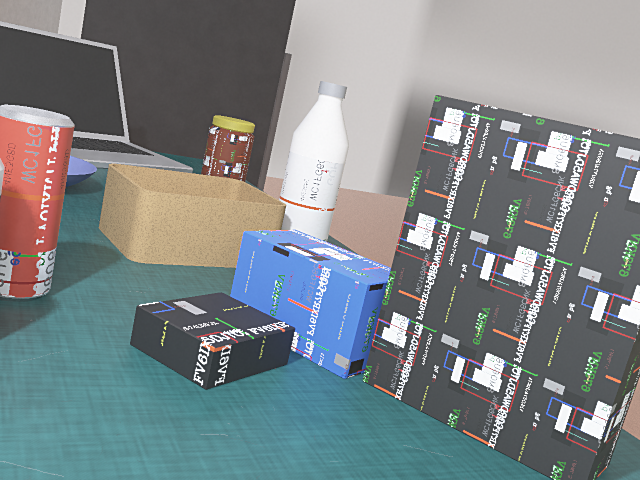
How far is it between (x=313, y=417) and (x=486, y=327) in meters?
0.123

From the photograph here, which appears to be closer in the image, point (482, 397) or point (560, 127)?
point (560, 127)

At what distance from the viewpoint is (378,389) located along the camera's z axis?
1.635 feet

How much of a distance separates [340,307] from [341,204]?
15.727 ft

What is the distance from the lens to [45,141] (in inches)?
18.91

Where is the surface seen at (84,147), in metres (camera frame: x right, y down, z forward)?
(-0.383, -0.150, 1.149)

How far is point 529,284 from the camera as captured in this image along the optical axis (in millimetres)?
429

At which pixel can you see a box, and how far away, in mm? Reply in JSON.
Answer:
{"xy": [211, 338], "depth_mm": 444}

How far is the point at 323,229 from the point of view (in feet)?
2.551

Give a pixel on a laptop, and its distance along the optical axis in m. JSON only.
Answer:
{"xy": [74, 93], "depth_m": 1.267}

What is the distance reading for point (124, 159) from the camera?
112.9 cm

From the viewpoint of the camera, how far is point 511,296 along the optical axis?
0.437m

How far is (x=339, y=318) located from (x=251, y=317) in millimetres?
62

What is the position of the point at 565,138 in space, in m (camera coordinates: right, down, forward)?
(0.144, -0.059, 0.413)

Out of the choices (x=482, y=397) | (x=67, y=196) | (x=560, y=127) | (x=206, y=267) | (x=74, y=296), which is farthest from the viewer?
(x=67, y=196)

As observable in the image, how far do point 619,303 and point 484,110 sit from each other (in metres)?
0.141

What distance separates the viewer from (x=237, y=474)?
35.6 centimetres

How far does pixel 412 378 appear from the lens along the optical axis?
1.578ft

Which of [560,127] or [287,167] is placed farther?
[287,167]
